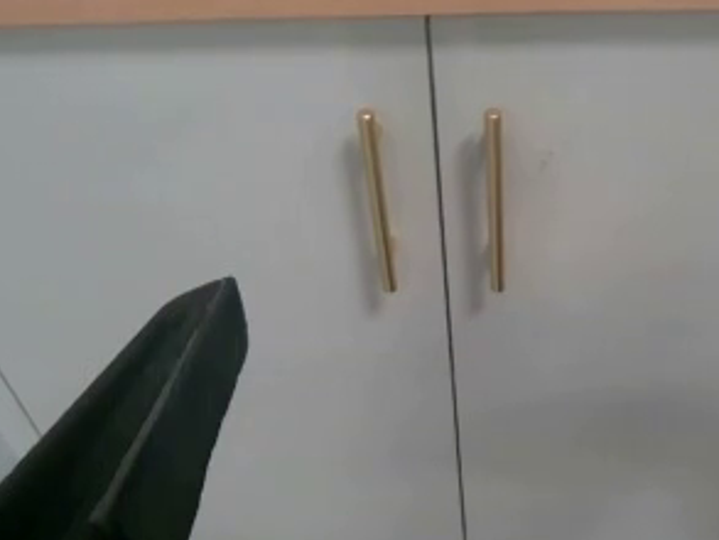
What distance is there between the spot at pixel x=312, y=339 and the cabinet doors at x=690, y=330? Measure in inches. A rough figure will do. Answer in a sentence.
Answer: Taking depth into account, the spot at pixel x=312, y=339 and the cabinet doors at x=690, y=330 are 13 in apart.
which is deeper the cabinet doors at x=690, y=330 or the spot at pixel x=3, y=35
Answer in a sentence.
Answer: Of the pair the cabinet doors at x=690, y=330 and the spot at pixel x=3, y=35, the one farther out is the cabinet doors at x=690, y=330.
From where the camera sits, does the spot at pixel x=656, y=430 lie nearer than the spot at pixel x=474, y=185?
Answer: No.
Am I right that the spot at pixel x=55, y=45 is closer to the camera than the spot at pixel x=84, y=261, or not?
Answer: Yes.
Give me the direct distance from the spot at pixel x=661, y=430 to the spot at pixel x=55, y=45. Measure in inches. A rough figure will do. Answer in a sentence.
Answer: The straight-line distance between the spot at pixel x=661, y=430 and the spot at pixel x=55, y=45 is 23 in.
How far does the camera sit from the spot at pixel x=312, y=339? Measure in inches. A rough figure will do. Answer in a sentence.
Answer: The depth of the spot at pixel x=312, y=339 is 27 in.
